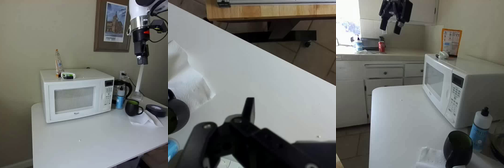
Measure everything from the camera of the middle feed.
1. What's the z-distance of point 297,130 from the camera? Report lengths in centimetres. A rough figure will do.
approx. 62cm
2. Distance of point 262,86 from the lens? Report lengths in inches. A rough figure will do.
approx. 24in
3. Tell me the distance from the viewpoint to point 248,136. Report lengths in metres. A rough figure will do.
approx. 0.09m
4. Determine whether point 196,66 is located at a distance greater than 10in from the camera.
yes
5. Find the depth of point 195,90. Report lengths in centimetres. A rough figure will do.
approx. 60cm
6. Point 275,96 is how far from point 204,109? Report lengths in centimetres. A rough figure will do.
approx. 25cm
